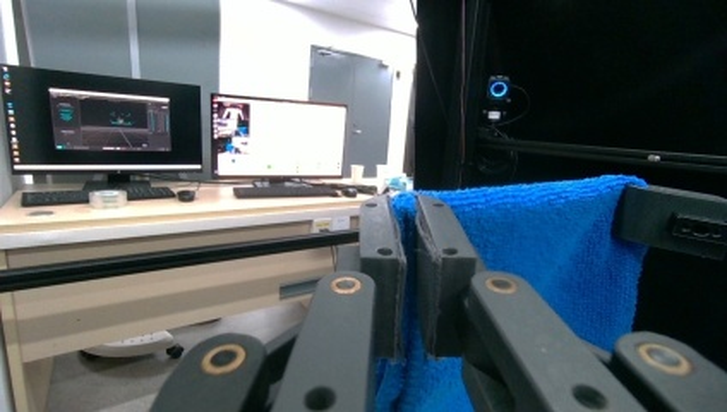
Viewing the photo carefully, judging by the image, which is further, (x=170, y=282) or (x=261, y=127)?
(x=261, y=127)

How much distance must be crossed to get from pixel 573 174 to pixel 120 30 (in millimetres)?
1781

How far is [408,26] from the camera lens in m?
4.81

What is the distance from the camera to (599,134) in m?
1.13

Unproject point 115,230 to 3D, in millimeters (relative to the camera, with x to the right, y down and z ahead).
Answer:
(-706, 73, 1056)

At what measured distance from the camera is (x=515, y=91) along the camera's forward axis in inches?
52.71

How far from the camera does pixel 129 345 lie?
4.854 feet

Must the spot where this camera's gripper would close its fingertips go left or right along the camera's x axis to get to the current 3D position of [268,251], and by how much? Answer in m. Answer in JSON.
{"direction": "left", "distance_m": 0.273}

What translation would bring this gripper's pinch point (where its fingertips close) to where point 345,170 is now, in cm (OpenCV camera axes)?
(-9.3, -17.9, 174.5)

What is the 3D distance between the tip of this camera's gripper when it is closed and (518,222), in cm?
5.3

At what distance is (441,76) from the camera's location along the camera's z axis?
1324 mm

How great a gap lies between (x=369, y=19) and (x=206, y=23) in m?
3.39

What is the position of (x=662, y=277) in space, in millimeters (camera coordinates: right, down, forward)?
(832, 199, 1019)

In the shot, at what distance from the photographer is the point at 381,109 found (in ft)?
16.73

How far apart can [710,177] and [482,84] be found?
713 mm

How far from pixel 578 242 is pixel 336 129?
1.66 metres

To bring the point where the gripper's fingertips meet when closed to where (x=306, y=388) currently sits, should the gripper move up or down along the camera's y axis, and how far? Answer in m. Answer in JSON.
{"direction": "down", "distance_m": 0.016}

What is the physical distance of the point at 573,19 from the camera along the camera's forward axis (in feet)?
3.79

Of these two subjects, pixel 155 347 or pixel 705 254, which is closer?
pixel 705 254

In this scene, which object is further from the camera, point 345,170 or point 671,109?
point 345,170

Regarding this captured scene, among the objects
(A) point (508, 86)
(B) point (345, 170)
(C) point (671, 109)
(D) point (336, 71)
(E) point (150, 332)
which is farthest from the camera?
(D) point (336, 71)

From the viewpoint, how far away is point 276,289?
1461 mm

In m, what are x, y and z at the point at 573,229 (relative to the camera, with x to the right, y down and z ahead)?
(0.090, 0.010, 0.158)

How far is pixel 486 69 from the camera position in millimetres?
1356

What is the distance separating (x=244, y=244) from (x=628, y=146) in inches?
44.59

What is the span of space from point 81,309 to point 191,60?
1.08 meters

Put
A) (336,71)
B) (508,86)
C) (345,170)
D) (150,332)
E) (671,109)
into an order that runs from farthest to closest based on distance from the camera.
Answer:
(336,71)
(345,170)
(508,86)
(150,332)
(671,109)
